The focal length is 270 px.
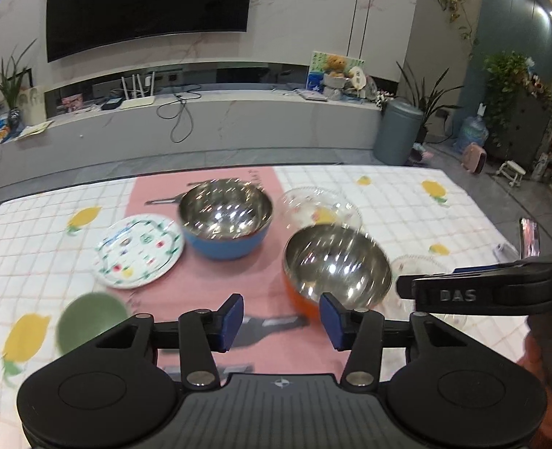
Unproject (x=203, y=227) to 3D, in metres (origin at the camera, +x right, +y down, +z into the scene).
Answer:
(-0.101, 0.004, 0.369)

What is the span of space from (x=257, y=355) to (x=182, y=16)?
160.8cm

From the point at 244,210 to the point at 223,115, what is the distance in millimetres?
1205

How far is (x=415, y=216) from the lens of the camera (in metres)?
0.517

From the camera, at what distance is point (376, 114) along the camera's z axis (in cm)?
161.9

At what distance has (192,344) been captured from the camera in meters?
0.074

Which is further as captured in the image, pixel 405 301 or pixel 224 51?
pixel 224 51

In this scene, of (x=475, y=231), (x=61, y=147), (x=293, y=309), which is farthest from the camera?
(x=61, y=147)

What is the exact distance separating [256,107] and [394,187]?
108.7 centimetres

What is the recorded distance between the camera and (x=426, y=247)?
444 mm

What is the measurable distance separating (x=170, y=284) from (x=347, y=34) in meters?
1.860

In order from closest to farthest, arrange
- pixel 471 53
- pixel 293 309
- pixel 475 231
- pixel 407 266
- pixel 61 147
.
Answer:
pixel 293 309
pixel 407 266
pixel 475 231
pixel 61 147
pixel 471 53

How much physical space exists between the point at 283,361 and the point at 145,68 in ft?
5.595

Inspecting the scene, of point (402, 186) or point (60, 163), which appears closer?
point (402, 186)

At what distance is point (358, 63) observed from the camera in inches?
62.12

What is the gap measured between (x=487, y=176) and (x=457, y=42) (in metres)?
1.229

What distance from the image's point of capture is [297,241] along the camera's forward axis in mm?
326

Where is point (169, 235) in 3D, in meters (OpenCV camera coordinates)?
(-0.164, 0.016, 0.396)

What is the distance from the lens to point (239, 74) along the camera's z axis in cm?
155.5

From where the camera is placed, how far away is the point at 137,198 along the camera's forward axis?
0.470 meters

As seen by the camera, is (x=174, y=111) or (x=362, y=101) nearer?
(x=174, y=111)

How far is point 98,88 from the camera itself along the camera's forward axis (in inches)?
50.18

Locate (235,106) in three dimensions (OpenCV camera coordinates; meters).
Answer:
(-0.225, -0.660, 1.403)
